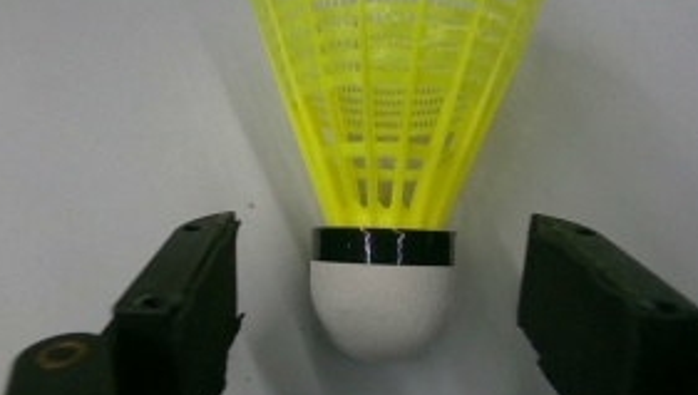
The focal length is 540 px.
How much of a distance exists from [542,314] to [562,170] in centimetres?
4.6

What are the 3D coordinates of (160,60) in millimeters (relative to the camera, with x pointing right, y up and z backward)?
(-49, 36, -140)

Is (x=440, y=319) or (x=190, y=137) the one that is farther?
(x=190, y=137)

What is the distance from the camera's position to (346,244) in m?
0.091

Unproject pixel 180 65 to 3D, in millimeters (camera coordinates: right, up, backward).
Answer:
(-44, 34, -139)

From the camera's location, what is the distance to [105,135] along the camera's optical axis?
5.24 inches

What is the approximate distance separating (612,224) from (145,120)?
111 mm

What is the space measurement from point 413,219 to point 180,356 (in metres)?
0.045

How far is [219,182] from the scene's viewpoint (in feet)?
0.412

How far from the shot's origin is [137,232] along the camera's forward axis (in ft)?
0.401

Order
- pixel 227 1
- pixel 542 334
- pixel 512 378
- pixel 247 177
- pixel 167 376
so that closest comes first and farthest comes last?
pixel 167 376 < pixel 542 334 < pixel 512 378 < pixel 247 177 < pixel 227 1

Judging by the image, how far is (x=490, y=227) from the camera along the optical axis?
117 mm

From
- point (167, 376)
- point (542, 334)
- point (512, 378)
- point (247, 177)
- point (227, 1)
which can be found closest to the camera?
point (167, 376)

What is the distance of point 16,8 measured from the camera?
151mm

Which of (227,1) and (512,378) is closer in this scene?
(512,378)

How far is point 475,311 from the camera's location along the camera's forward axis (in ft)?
0.363

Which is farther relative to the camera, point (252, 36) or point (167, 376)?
point (252, 36)

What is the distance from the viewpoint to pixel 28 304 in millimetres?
118

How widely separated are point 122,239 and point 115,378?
7.2 cm

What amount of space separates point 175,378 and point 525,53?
110 mm

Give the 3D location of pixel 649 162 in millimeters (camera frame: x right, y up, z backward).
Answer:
(65, 8, -120)

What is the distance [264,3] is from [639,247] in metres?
0.089

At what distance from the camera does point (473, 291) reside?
4.42 inches
